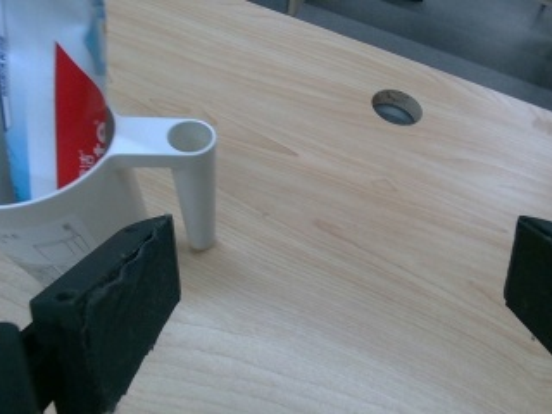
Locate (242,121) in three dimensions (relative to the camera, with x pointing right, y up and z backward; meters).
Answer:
(-0.027, 0.071, -0.317)

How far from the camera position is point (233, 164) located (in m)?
0.290

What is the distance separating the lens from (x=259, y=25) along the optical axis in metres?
0.401

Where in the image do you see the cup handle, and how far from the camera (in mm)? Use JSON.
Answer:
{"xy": [190, 176], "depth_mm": 179}

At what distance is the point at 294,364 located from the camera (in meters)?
0.212

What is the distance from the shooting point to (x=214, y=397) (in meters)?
0.200

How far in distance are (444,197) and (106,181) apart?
240 millimetres

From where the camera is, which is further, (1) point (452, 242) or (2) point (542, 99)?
(2) point (542, 99)

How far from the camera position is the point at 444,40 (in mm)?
1535

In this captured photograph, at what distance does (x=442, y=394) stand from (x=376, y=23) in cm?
165.6

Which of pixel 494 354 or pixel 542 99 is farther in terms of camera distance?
pixel 542 99

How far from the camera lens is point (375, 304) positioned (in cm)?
23.5

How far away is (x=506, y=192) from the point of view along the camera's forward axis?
11.72 inches

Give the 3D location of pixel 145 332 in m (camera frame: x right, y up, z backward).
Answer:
(-0.026, -0.025, -0.078)

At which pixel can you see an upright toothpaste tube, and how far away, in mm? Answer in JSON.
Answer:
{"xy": [49, 95], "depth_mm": 160}

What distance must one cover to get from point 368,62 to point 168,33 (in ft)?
0.663

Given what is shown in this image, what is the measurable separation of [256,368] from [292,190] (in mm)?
126

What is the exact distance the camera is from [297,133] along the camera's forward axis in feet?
1.033

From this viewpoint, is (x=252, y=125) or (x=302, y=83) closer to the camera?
(x=252, y=125)
